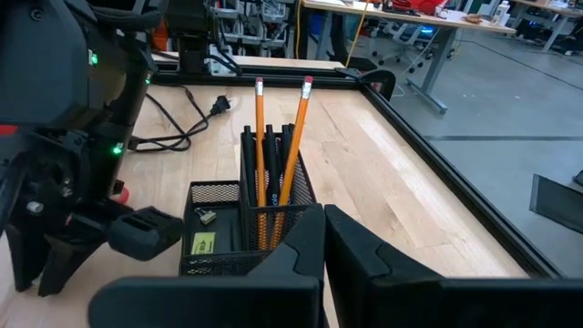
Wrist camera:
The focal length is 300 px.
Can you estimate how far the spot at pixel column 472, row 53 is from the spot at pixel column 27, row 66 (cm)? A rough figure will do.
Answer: 562cm
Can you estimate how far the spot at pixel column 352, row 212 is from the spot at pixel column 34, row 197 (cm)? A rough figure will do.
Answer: 30cm
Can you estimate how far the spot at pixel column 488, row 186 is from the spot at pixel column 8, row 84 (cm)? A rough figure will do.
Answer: 227cm
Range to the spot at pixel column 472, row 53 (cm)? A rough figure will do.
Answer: 460cm
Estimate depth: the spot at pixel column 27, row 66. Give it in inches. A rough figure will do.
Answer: 5in
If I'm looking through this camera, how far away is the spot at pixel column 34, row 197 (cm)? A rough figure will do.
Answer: 19cm
